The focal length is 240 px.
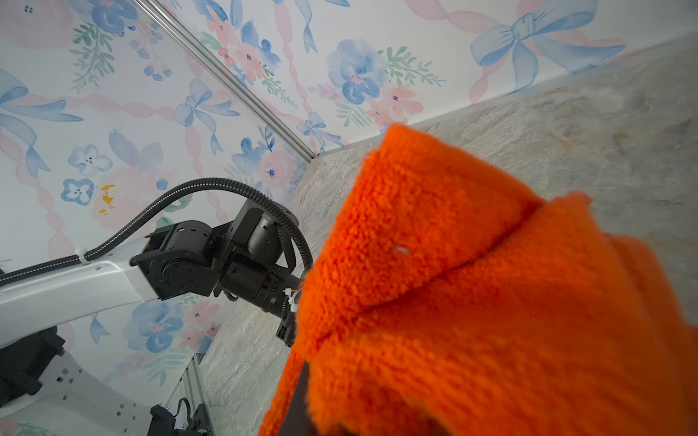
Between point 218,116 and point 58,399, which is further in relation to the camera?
point 218,116

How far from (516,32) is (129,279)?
23.50 inches

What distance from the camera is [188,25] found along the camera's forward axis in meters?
0.67

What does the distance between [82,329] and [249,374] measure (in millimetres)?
451

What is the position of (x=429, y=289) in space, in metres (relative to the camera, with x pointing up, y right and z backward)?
(-0.017, 0.025, -0.063)

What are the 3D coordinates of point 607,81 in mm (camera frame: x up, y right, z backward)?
(161, 345, -307)

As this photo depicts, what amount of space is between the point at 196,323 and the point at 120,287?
558 mm

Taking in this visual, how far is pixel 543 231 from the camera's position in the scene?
0.204ft

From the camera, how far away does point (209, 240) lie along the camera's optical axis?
0.32 meters

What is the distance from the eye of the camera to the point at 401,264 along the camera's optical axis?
0.06 meters

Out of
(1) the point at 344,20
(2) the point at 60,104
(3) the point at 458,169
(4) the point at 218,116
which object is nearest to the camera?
(3) the point at 458,169

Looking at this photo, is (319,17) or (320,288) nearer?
(320,288)

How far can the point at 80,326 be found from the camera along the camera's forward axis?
600 mm

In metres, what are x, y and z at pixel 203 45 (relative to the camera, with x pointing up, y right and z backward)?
(0.471, -0.381, -0.713)

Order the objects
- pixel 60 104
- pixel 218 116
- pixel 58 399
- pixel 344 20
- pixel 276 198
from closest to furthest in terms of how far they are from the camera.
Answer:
pixel 58 399, pixel 344 20, pixel 60 104, pixel 218 116, pixel 276 198

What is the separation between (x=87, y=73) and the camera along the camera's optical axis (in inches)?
23.40

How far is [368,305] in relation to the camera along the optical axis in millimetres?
63

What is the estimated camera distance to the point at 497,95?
1.425 feet

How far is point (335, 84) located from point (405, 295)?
62.6 cm

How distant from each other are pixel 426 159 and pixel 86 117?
0.85m

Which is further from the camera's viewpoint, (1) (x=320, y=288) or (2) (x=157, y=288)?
(2) (x=157, y=288)

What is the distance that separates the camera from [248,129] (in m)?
0.82

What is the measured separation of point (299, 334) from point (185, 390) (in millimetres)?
833
